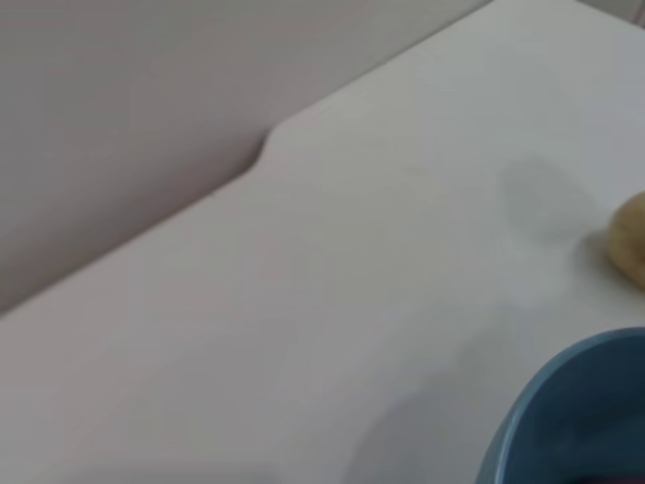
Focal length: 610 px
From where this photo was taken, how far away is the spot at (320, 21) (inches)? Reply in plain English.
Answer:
Seen from the camera, the spot at (320, 21) lies at a depth of 16.2 inches.
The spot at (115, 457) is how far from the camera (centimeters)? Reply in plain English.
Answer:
The distance between the lens and the spot at (115, 457) is 26.6 centimeters.
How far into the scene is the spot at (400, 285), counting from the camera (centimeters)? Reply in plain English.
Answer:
The camera is separated from the spot at (400, 285) by 34.7 centimeters.
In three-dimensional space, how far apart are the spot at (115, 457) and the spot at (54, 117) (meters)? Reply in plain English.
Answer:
Measured point to point, the spot at (115, 457) and the spot at (54, 117) are 0.160 meters apart.
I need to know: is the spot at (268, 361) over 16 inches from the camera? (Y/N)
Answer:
N
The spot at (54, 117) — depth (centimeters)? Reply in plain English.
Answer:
The spot at (54, 117) is at a depth of 29.7 centimeters.
